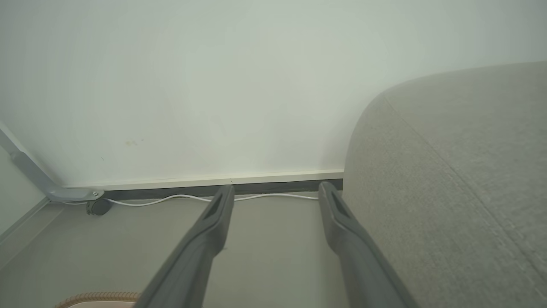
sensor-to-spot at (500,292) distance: 3.7 inches.
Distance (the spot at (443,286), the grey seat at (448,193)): 2.3 inches.
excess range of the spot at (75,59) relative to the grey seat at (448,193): 12.5 inches.
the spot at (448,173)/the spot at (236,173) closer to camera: The spot at (448,173).
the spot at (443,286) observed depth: 4.8 inches.
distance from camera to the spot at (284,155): 22.3 inches.
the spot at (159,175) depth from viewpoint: 25.9 inches.
